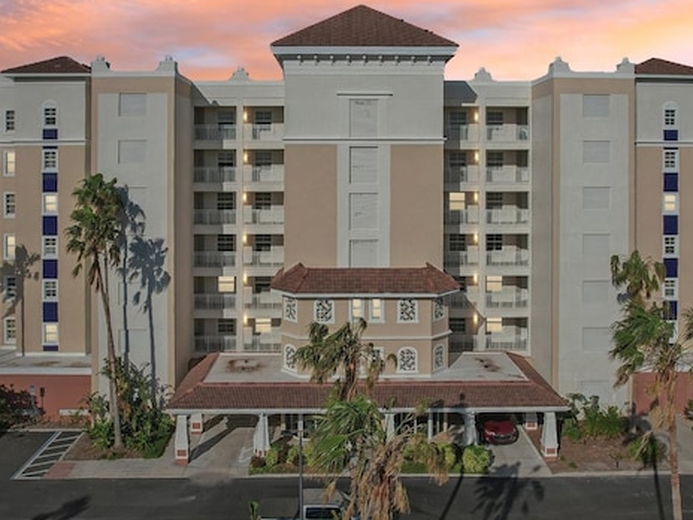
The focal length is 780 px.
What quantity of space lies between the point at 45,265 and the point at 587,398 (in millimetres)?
34195

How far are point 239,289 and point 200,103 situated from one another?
11.8 metres

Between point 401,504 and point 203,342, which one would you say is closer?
point 401,504

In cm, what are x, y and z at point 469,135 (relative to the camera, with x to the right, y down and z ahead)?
(777, -786, 4878)

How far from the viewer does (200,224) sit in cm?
4973

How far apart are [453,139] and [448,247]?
6.81 meters

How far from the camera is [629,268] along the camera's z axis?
42.6 m

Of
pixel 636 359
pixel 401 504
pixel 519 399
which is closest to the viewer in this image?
pixel 401 504

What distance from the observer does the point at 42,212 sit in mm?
50097

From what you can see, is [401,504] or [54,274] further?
[54,274]

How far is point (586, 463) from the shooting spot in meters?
38.4

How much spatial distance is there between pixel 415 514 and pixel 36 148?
108ft

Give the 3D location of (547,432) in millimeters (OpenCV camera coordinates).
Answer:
(10179, 8743, 38994)

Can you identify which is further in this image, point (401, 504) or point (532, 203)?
point (532, 203)

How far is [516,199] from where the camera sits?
50027 mm

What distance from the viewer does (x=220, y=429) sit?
44.2 metres

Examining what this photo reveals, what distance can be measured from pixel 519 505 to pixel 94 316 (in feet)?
83.2

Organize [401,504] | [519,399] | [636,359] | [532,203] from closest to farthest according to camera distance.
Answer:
[401,504] < [636,359] < [519,399] < [532,203]

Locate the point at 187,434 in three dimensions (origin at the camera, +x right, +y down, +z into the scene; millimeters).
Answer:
(-7983, 8763, 39828)

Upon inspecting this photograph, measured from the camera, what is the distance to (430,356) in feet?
136

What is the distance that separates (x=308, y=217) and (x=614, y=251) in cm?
1771

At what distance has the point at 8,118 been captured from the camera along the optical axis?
51028 millimetres

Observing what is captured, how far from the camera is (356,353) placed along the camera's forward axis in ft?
83.7
